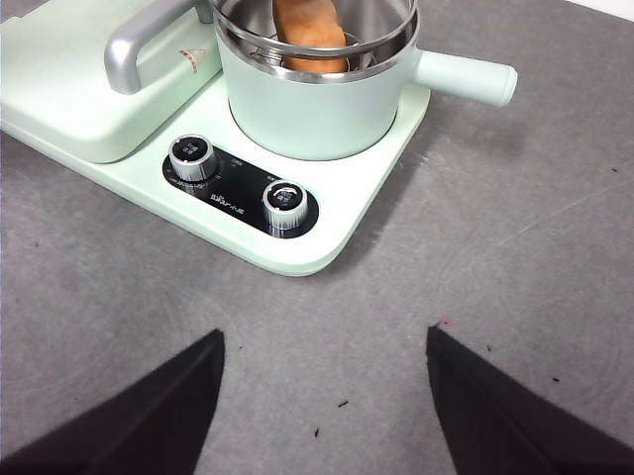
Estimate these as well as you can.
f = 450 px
> In this wrist-cam shot, is the orange-brown potato right of the fingers? Return a boolean.
false
> How far must the arm move sideways so the gripper is aligned with the lid at column 62, row 104?
left by 7.9 inches
> The pot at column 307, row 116 sits on which side of the fingers, left or right?
left
> How far is the lid at column 62, row 104 beyond where the jaws currently end, along the gripper axis?
around 9.9 inches
> Along the gripper's pointing direction, would the orange-brown potato lie beyond a 24 inches advance? Return a boolean.
false
> For the hand to aim right at the pot, up or down according to its camera?
up
